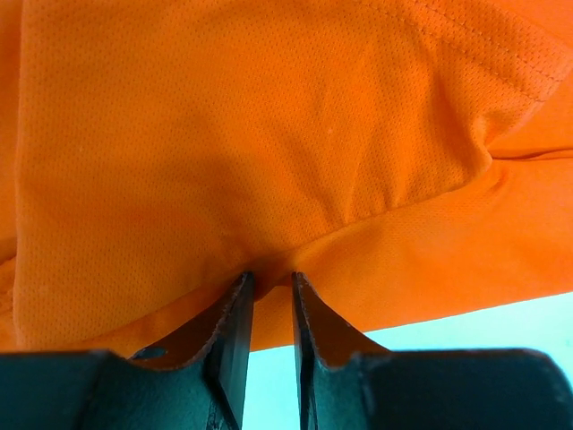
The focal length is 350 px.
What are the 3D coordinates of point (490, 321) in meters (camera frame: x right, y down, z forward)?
(0.122, 0.064, 0.213)

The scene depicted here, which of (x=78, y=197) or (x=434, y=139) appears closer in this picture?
(x=78, y=197)

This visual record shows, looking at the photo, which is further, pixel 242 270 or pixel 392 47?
pixel 242 270

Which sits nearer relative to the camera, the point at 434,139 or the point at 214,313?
the point at 214,313

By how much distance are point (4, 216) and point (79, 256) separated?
0.027m

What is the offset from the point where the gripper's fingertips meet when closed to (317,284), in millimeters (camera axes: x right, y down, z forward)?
(19, 5, 8)

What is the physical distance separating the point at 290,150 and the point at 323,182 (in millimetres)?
18

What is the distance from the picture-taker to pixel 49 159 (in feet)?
0.351

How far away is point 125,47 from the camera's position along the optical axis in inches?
3.97

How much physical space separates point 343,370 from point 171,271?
111 millimetres

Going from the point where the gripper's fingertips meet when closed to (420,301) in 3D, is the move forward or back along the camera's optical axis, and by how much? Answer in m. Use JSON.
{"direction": "forward", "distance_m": 0.028}

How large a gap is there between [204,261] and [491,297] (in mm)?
152

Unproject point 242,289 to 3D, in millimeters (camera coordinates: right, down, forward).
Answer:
(-17, 24, 118)

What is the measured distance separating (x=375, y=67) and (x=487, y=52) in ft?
0.127

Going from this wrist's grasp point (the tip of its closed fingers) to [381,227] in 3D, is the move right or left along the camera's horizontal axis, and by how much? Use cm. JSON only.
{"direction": "right", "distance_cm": 4.8}

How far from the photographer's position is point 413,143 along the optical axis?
13.7 cm

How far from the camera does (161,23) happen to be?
0.100 meters

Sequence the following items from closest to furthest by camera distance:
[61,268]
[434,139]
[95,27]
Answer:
[95,27] → [61,268] → [434,139]

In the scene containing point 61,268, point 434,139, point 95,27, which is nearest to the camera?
point 95,27

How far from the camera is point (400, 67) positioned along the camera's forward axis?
4.91 inches

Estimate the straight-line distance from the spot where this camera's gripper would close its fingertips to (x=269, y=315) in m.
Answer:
0.021

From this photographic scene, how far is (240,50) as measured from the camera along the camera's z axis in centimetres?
11.1

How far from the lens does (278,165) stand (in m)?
0.129

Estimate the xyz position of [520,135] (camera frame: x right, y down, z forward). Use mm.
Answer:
(103, -37, 156)

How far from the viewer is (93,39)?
98 millimetres

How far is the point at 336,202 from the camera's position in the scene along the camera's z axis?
0.453ft

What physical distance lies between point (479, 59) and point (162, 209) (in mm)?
125
